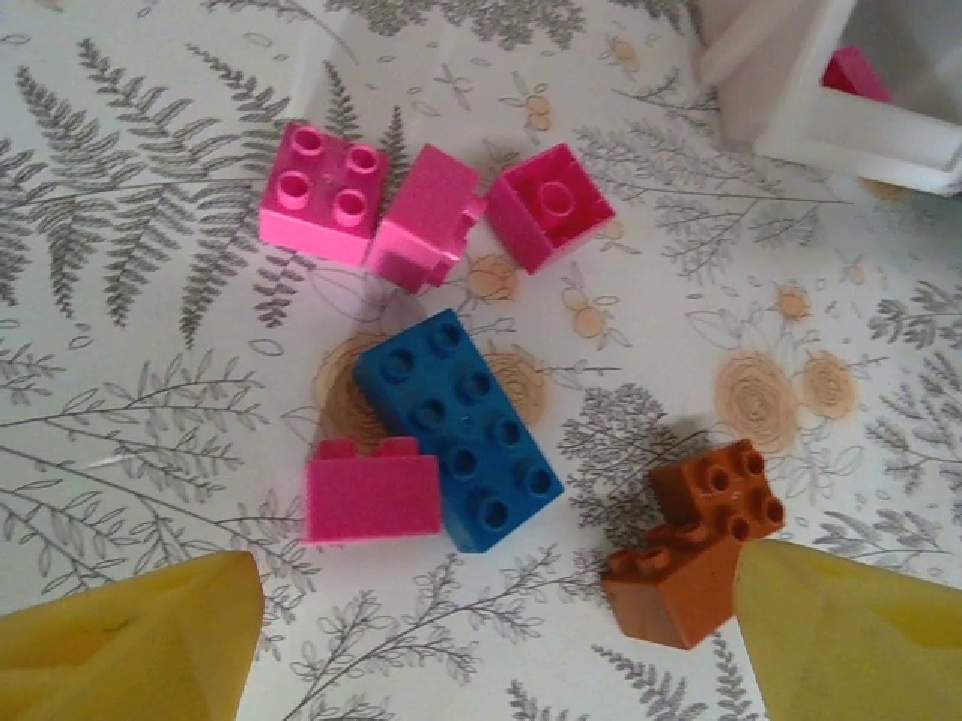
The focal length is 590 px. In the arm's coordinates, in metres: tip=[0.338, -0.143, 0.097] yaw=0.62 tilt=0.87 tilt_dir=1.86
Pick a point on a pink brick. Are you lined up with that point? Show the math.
Pink brick: pixel (382, 494)
Spot straight below the gripper: (392, 576)
Gap right in the picture ≈ -0.010 m
Gap up in the picture ≈ 0.018 m
Picture right, in the arm's axes = (cos(yaw), sin(yaw)) = (cos(0.62), sin(0.62)) = (0.814, 0.581)
Picture up, in the arm's axes = (-sin(yaw), cos(yaw)) = (-0.581, 0.814)
Move = gap right × picture right + gap up × picture up = -0.010 × (0.814, 0.581) + 0.018 × (-0.581, 0.814) = (-0.019, 0.009) m
Goal = tip + move = (0.338, -0.143) + (-0.019, 0.009) = (0.319, -0.134) m
Distance to move = √((-0.019)² + 0.009²) = 0.021 m
Lined up (within 0.02 m)? 0.021 ≥ 0.02, so no
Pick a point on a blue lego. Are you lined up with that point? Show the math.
Blue lego: pixel (429, 383)
Spot straight below the gripper: (392, 576)
Gap right in the picture ≈ 0.003 m
Gap up in the picture ≈ 0.051 m
Picture right, in the arm's axes = (cos(yaw), sin(yaw)) = (cos(0.62), sin(0.62)) = (0.814, 0.581)
Picture up, in the arm's axes = (-sin(yaw), cos(yaw)) = (-0.581, 0.814)
Move = gap right × picture right + gap up × picture up = 0.003 × (0.814, 0.581) + 0.051 × (-0.581, 0.814) = (-0.027, 0.043) m
Goal = tip + move = (0.338, -0.143) + (-0.027, 0.043) = (0.311, -0.100) m
Distance to move = √((-0.027)² + 0.043²) = 0.051 m
Lined up (within 0.02 m)? 0.051 ≥ 0.02, so no
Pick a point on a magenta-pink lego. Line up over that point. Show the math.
Magenta-pink lego: pixel (546, 206)
Spot straight below the gripper: (392, 576)
Gap right in the picture ≈ 0.043 m
Gap up in the picture ≈ 0.119 m
Picture right, in the arm's axes = (cos(yaw), sin(yaw)) = (cos(0.62), sin(0.62)) = (0.814, 0.581)
Picture up, in the arm's axes = (-sin(yaw), cos(yaw)) = (-0.581, 0.814)
Move = gap right × picture right + gap up × picture up = 0.043 × (0.814, 0.581) + 0.119 × (-0.581, 0.814) = (-0.034, 0.122) m
Goal = tip + move = (0.338, -0.143) + (-0.034, 0.122) = (0.304, -0.021) m
Distance to move = √((-0.034)² + 0.122²) = 0.127 m
Lined up to begin with (within 0.02 m)? 0.127 ≥ 0.02, so no
